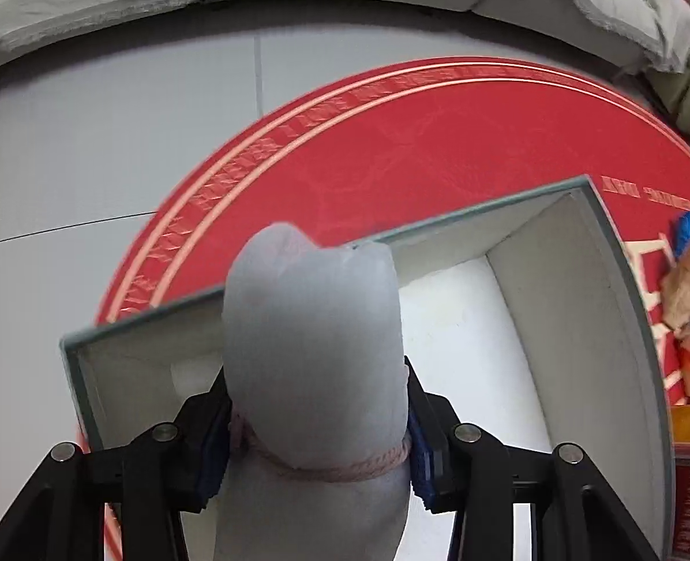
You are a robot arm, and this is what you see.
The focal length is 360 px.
I want to know how far the spot at <283, 40> is from the camera.
Options: 166.7 centimetres | 81.1 centimetres
81.1 centimetres

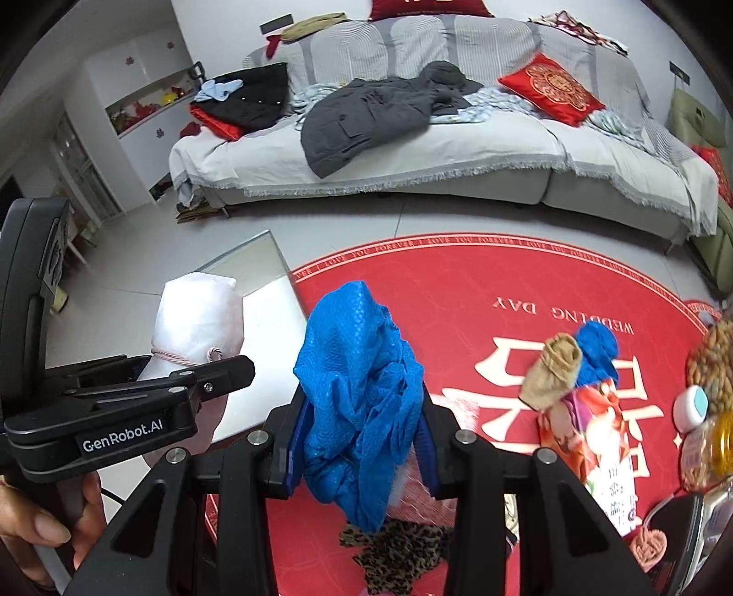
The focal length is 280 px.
I want to know how far the spot at <382, 101> is from the camera.
Options: 169.6 centimetres | 81.1 centimetres
81.1 centimetres

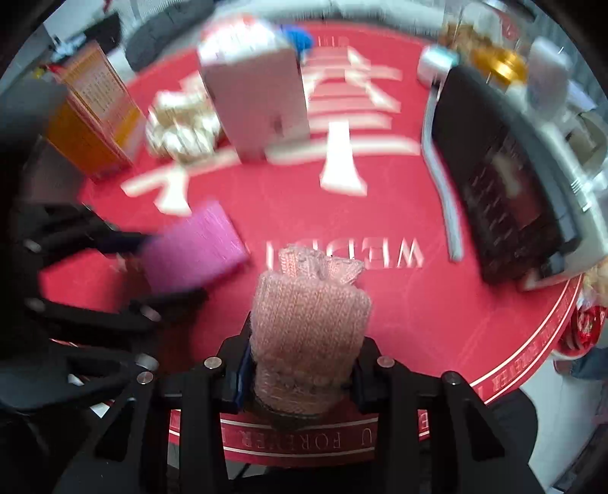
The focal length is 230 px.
I want to know how far the spot at <300, 218> is from the camera.
Options: 16.0 centimetres | 4.0 centimetres | 6.4 centimetres | 10.1 centimetres
16.0 centimetres

